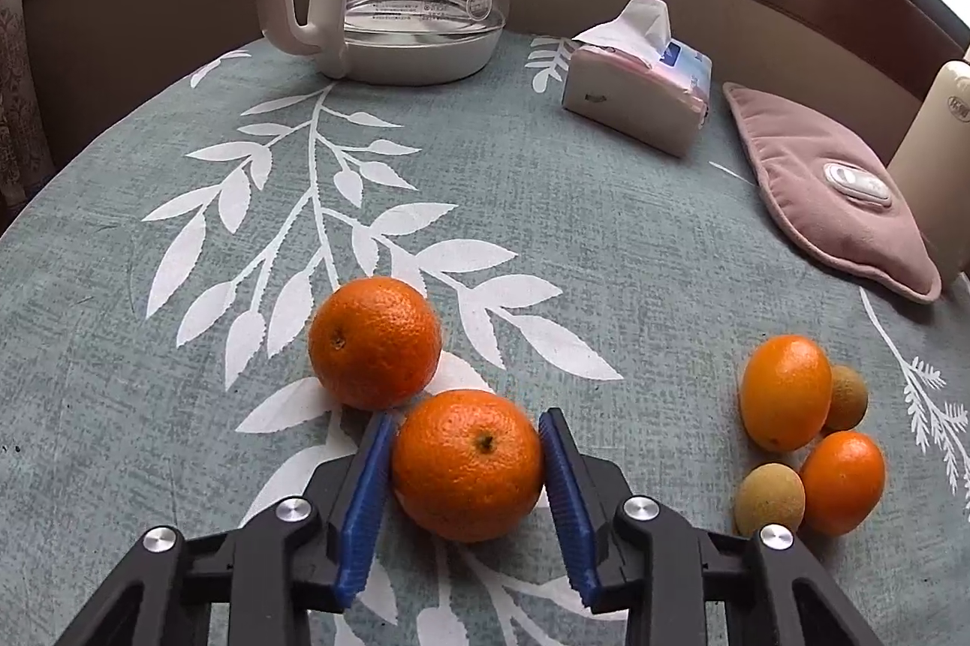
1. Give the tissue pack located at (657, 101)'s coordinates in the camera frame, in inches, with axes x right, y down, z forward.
(4.7, -5.0, 9.9)
